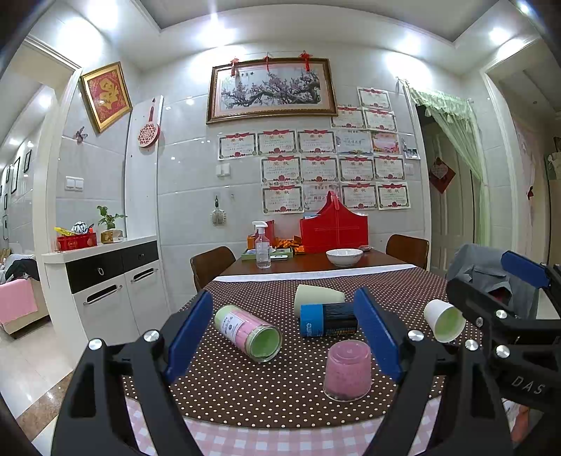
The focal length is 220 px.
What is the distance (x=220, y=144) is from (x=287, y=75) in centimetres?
77.5

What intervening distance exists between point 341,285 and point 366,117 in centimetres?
137.6

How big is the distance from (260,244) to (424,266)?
0.85 meters

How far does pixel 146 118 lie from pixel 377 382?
6.931ft

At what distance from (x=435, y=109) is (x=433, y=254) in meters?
1.69

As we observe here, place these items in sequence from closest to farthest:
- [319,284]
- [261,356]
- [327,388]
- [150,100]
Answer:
[327,388] → [261,356] → [319,284] → [150,100]

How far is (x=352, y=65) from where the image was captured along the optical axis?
4.464 feet

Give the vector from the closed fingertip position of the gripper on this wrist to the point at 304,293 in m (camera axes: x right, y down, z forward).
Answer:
(0.049, 0.093, 0.324)

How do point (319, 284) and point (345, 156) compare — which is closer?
point (319, 284)

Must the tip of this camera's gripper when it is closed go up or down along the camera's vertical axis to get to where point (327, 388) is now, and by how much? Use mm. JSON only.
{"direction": "down", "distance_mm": 170}

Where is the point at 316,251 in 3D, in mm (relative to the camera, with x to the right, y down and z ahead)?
(210, 104, 1310)

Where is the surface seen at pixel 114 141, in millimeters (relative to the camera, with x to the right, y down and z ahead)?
(-1368, -759, 1250)

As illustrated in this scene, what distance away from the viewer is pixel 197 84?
138.6 centimetres

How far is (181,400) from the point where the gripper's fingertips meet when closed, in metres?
0.25

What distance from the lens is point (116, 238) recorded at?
3.398 ft

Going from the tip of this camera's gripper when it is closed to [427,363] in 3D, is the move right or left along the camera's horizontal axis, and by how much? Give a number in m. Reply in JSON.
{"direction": "right", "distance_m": 0.052}

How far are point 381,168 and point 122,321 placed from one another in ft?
6.65

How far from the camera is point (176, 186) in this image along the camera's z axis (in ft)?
4.82

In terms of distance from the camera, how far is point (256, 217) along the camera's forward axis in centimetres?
148.2

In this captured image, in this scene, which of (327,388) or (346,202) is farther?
(346,202)

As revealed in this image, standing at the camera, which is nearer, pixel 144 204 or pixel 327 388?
pixel 327 388

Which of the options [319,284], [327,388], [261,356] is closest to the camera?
[327,388]

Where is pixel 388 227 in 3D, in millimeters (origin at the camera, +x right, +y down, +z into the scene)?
(795, -56, 1476)

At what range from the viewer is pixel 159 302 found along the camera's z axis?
139.8cm

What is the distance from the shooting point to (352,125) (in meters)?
1.41

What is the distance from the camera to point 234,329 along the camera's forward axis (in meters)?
0.34

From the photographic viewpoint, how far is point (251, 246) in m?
1.39
